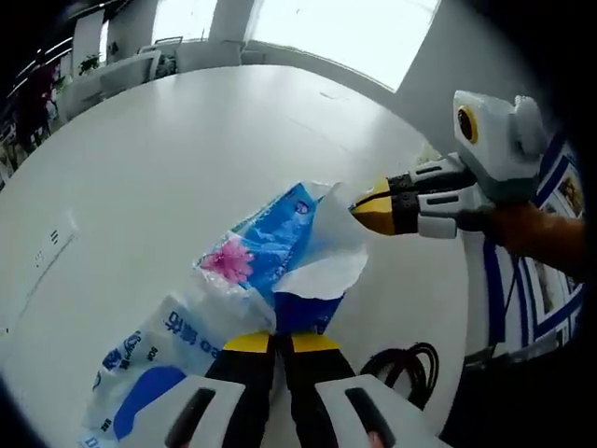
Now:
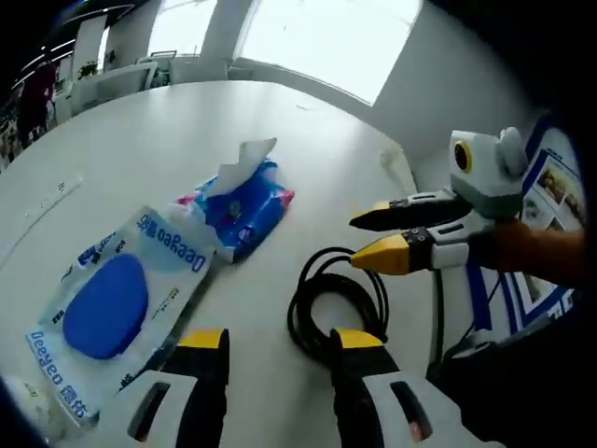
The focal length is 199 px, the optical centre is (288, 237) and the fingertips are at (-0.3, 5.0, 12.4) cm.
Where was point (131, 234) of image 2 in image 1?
[162, 339]
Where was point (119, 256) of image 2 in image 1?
[155, 367]
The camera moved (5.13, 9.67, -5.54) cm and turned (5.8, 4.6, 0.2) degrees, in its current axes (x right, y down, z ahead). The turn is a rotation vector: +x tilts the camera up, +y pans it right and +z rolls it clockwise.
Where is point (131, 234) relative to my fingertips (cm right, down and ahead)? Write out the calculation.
Same point in image 1: (162, 339)
Lens distortion: too large to triangulate
Depth ~ 16.0 cm
Right of the camera ~ -16.4 cm
Down from the camera ~ -0.2 cm
From the fingertips = (right, down, depth) - fingertips = (-16.4, -0.2, 16.0) - (-0.3, 5.0, 12.4) = (-16.1, -5.2, 3.6) cm
Between the fingers? no
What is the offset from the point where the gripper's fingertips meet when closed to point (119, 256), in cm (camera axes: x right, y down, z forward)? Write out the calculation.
Same point in image 1: (155, 367)
Lens distortion: too large to triangulate
Depth ~ 14.1 cm
Right of the camera ~ -16.5 cm
Down from the camera ~ 1.9 cm
From the fingertips = (right, down, depth) - fingertips = (-16.5, 1.9, 14.1) - (-0.3, 5.0, 12.4) = (-16.2, -3.1, 1.7) cm
Between the fingers? no
